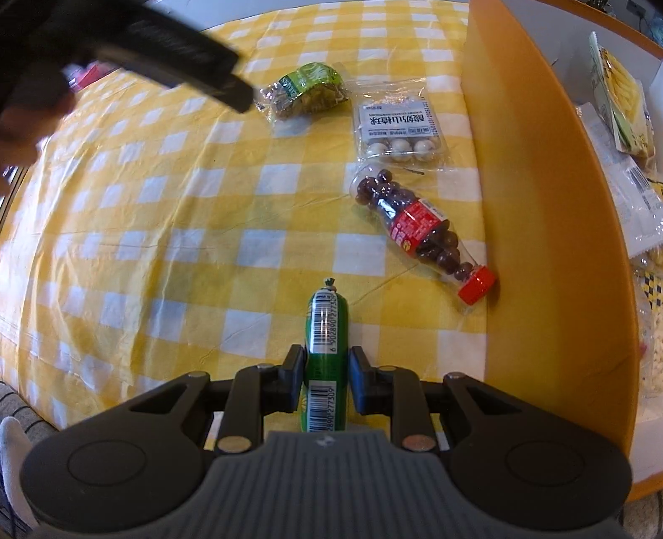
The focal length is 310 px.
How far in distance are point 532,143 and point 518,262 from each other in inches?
2.06

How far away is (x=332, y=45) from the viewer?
0.28 metres

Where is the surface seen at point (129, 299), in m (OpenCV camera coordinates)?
(-0.155, 0.022, 0.205)

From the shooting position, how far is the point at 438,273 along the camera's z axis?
0.573 feet

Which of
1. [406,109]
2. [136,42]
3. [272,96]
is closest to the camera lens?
[136,42]

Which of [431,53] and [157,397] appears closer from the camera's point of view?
[157,397]

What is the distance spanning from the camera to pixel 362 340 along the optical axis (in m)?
0.17

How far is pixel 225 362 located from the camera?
17.5 centimetres

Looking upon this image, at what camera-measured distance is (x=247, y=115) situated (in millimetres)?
253

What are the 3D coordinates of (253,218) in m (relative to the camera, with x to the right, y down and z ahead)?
(-0.053, -0.035, 0.209)

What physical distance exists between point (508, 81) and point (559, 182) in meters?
0.07

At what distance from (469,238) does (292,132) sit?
0.513ft

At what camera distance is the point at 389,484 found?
0.143 ft

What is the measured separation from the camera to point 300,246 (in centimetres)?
19.5

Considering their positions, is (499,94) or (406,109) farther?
(406,109)

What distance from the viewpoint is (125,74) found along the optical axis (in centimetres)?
37.6

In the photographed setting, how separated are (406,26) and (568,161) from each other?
325 millimetres
